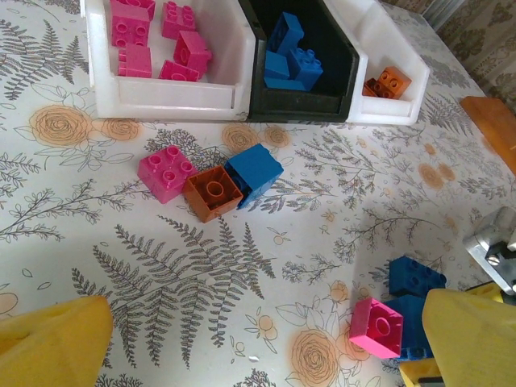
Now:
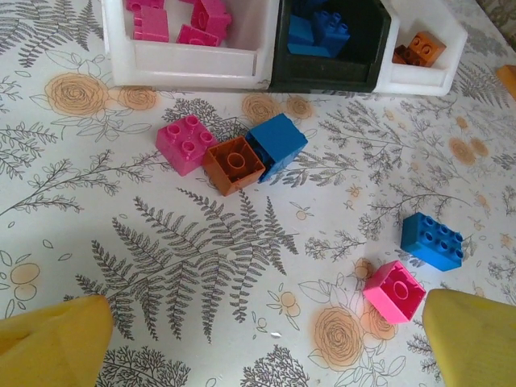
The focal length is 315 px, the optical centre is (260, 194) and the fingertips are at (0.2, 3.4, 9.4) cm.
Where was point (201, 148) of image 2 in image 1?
[181, 177]
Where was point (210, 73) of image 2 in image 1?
[191, 106]
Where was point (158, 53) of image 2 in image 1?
[141, 88]
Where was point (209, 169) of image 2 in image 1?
[189, 197]
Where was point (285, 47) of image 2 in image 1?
[261, 82]
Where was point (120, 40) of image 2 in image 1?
[105, 76]
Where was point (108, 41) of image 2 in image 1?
[93, 76]
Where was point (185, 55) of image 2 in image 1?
[167, 89]
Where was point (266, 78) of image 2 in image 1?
[244, 110]
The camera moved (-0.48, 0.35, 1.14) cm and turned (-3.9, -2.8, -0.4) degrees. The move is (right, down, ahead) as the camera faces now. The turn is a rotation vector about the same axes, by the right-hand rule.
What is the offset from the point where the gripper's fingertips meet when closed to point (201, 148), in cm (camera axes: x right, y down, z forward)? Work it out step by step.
Same point in image 1: (181, 177)
Lens distortion: small
Without the rotation = (181, 177) rotated by (3.9, 2.8, 0.4) degrees = (197, 155)
Disparity in y = 155 - 148 = 7 px, too small to triangulate
Depth ≈ 22.0 cm
Right of the camera = (x - centre x) · depth / focal length = (201 - 260) · 22.0 / 315 = -4.1 cm
Down from the camera = (y - centre y) · depth / focal length = (148 - 194) · 22.0 / 315 = -3.2 cm
Offset = (right, down, depth) - fingertips = (-4.1, -3.2, 22.0) - (0.2, 3.4, 9.4) = (-4.3, -6.6, 12.6) cm
Between the fingers? no
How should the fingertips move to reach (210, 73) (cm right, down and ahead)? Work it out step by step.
Same point in image 1: (191, 106)
Lens distortion: small
Without the rotation = (191, 106) rotated by (3.9, 2.8, 0.4) degrees = (206, 83)
Disparity in y = 83 - 73 = 10 px
Pixels from centre = 83 - 194 = -111 px
Depth = (focal length · move down - pixels from centre · move ahead) / disparity = (315 · 0.35 - (-111) · 1.14) / 10 = (110.25 - (-126.54)) / 10 = 236.79 / 10 = 23.7 cm
Right of the camera = (x - centre x) · depth / focal length = (210 - 260) · 23.7 / 315 = -3.8 cm
Down from the camera = (y - centre y) · depth / focal length = (73 - 194) · 23.7 / 315 = -9.1 cm
Offset = (right, down, depth) - fingertips = (-3.8, -9.1, 23.7) - (0.2, 3.4, 9.4) = (-4.0, -12.5, 14.3) cm
Between the fingers? no
